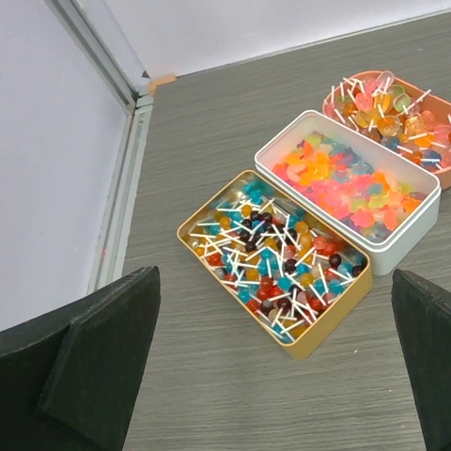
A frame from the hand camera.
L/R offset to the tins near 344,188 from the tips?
right by 7.3 centimeters

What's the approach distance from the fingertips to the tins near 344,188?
24.8 centimeters

